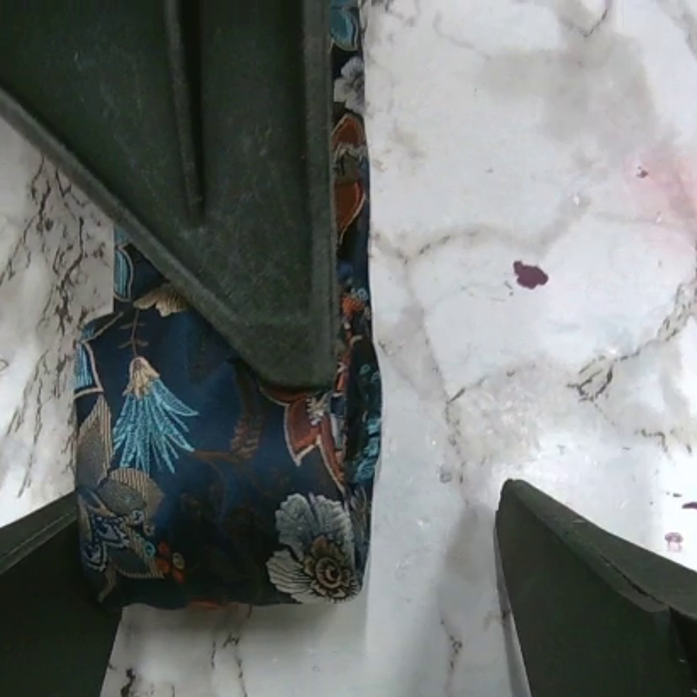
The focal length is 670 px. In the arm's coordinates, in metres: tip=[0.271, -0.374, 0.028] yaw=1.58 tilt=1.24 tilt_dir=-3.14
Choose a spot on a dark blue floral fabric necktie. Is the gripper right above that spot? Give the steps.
Dark blue floral fabric necktie: at (226, 482)
Going straight down, the gripper lands at: (313, 498)
Offset right in the image ~ -0.014 m
Offset up in the image ~ -0.007 m, after correcting for the viewing angle (in raw pixels, the point is above the landing spot)
Image right, in the arm's axes = (cos(yaw), sin(yaw)) = (cos(1.58), sin(1.58)) = (-0.009, 1.000)
Image up, in the arm's axes = (-sin(yaw), cos(yaw)) = (-1.000, -0.009)
Move = offset right * image right + offset up * image up = -0.014 * (-0.009, 1.000) + (-0.007) * (-1.000, -0.009) = (0.007, -0.014) m
Target = tip + move = (0.271, -0.374) + (0.007, -0.014) = (0.278, -0.388) m
Length of the move = sqrt(0.007**2 + (-0.014)**2) = 0.016 m
Lined up (within 0.02 m)? 0.016 < 0.02, so yes
